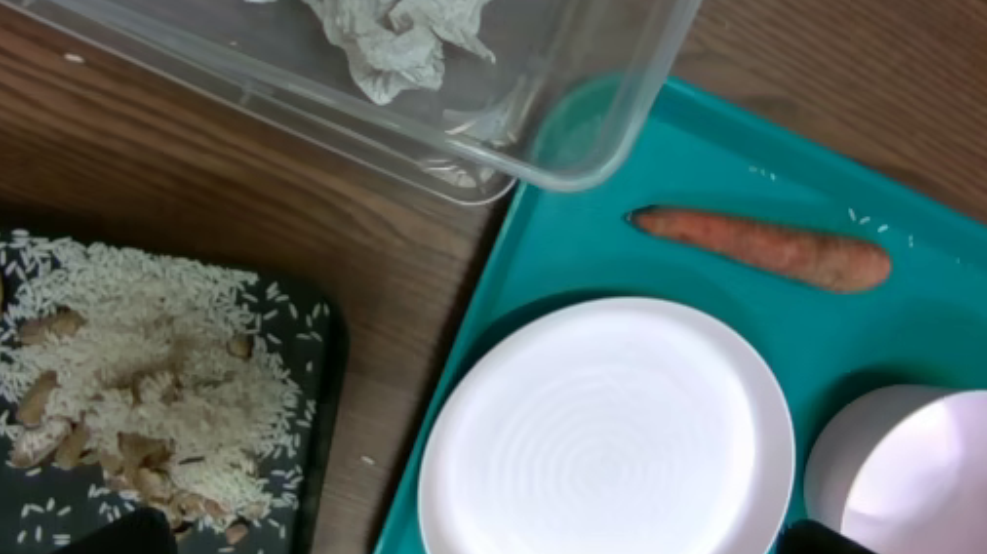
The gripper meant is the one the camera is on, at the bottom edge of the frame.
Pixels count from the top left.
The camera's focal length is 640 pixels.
Checking alignment with the orange carrot stick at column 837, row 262: does the arm go left or right?
Answer:
right
Tool tip moves 420 millimetres along its heading. Still short of the teal tray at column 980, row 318 afterwards? Reply YES or NO.
Answer:
NO
Compute the distance along the gripper's forward axis from the finger tips to the small white bowl at column 937, row 467. No need to be exact. Say it as you would aloud.
Answer:
two hundred three millimetres
